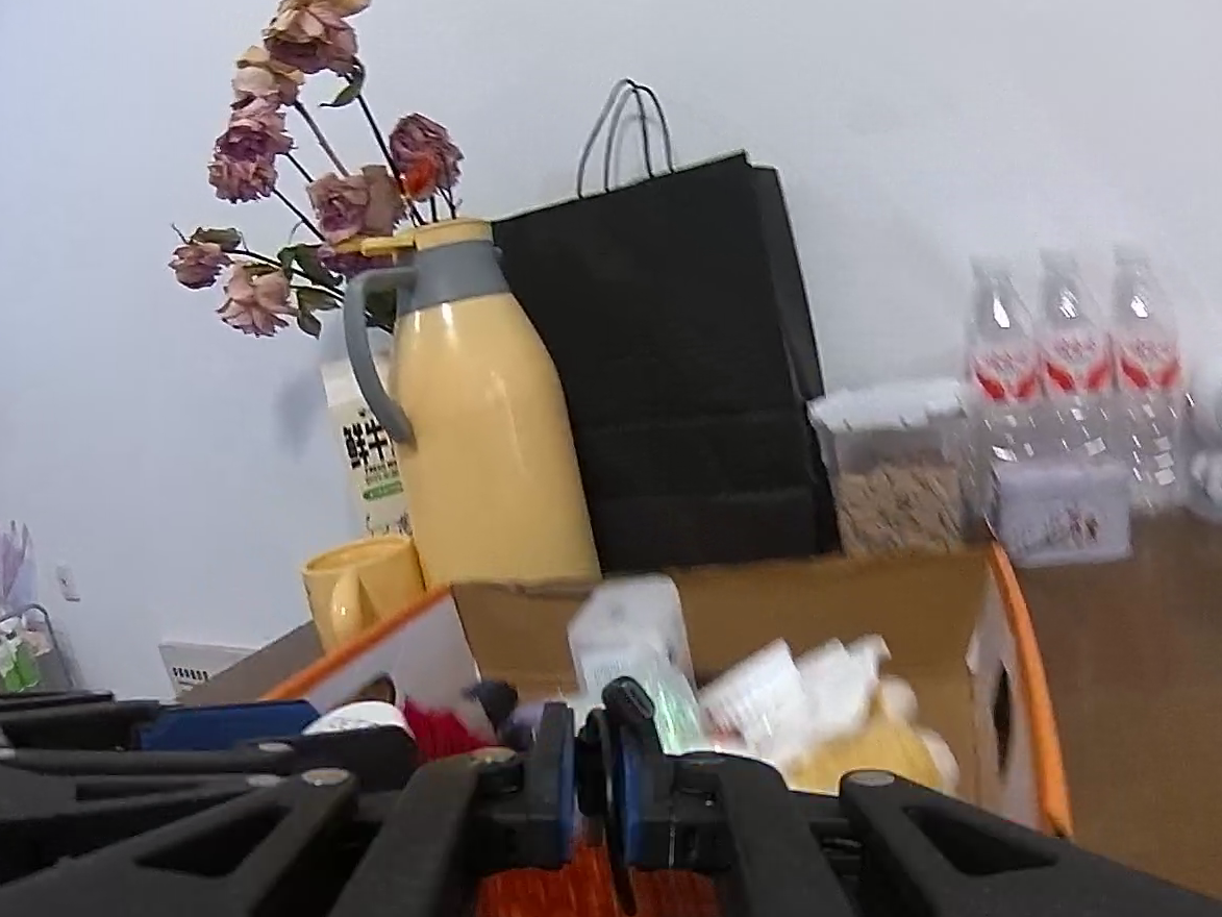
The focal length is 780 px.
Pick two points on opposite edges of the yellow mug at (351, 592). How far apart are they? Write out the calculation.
True span ≈ 9.4 cm
Opposite edges: (309, 606), (420, 570)
Span in the image = √((420 - 309)² + (606 - 570)²) = 117 px
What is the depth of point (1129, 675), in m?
0.332
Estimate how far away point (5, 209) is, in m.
1.231
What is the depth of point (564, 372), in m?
0.676
